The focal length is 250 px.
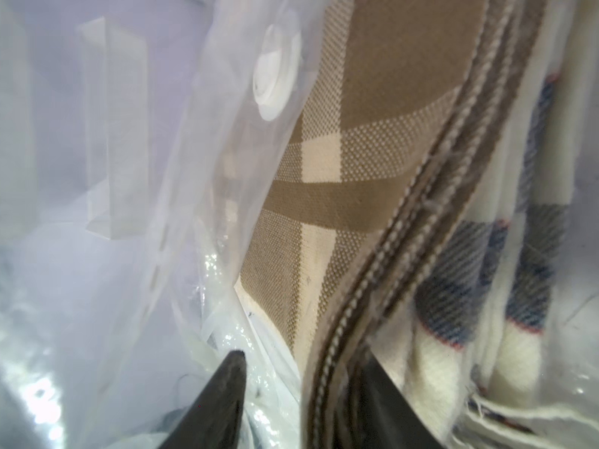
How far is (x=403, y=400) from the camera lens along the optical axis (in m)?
0.069

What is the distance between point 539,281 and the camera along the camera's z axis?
0.114 meters

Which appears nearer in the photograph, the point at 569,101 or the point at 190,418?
the point at 190,418

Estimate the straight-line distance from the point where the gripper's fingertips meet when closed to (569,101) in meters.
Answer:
0.141

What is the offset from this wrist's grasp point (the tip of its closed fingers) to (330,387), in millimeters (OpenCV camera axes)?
(11, 1, -11)

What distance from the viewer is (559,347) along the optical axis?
11.5 cm

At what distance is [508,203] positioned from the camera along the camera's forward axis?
112 millimetres

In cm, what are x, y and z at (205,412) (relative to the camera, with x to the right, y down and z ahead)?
(-2.5, 4.6, 6.6)

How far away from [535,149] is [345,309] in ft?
0.344

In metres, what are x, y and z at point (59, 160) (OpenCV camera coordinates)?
(-0.462, -0.115, 0.472)

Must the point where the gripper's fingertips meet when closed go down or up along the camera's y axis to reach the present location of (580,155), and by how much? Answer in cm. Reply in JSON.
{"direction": "up", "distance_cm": 7.6}

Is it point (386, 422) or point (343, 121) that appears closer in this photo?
point (386, 422)

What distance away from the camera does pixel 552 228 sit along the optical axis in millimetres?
109

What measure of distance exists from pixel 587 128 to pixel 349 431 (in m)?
0.142

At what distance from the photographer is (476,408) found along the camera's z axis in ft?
0.408

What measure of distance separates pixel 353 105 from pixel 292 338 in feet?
0.446

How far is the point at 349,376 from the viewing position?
81 mm

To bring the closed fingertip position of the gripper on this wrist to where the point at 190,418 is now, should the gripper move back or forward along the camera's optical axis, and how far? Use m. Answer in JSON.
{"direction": "back", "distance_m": 0.032}

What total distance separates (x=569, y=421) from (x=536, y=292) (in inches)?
2.03

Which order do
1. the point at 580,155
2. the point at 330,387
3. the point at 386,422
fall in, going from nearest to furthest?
the point at 386,422 < the point at 330,387 < the point at 580,155

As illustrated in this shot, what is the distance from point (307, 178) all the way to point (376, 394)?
4.12 inches

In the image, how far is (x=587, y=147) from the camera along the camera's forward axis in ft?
0.343

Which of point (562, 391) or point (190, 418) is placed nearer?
point (190, 418)

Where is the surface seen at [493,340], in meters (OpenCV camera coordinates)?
(0.093, 0.052, 0.124)

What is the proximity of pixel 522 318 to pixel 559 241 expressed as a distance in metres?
0.036

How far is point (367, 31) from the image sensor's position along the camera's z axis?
0.306ft

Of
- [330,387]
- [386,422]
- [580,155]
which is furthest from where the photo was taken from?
[580,155]
